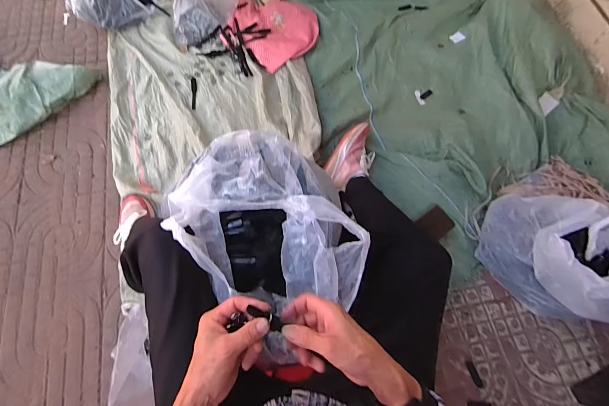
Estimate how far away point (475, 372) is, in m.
0.80
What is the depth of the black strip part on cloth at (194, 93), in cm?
108.8
